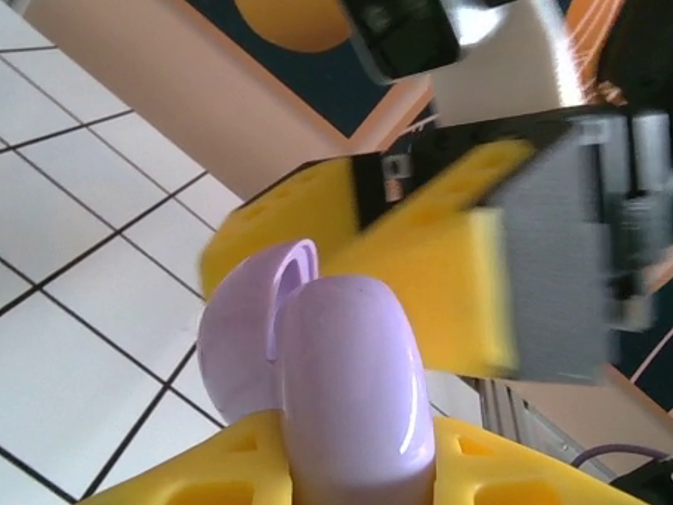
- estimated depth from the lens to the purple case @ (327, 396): 2.9 inches
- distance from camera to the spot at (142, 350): 15.2 inches
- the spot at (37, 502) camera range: 10.8 inches
